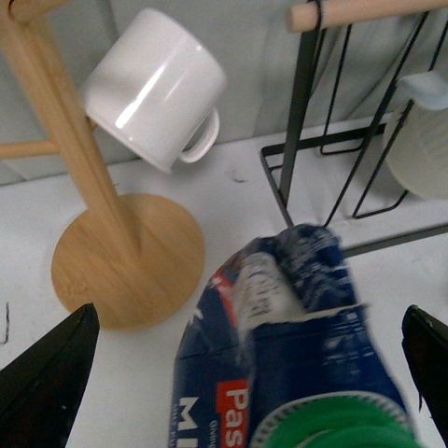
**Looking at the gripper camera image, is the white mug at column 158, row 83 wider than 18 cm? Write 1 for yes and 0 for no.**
0

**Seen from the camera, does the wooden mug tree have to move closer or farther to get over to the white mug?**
closer

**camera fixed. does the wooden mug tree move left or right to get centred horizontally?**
right

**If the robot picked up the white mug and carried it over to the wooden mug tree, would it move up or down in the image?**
down

